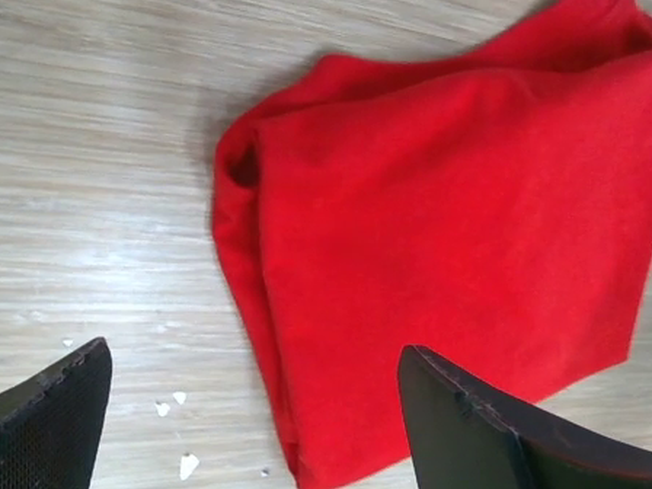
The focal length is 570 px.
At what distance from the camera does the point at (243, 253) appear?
Somewhere near 25.2 cm.
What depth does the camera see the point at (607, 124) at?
It's roughly 28.1 cm from the lens.
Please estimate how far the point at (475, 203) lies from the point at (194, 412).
~17.0 cm
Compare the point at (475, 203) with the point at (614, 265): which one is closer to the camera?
The point at (475, 203) is closer.
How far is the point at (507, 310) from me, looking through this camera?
Approximately 30.3 cm.
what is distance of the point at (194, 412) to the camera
28.0 cm.
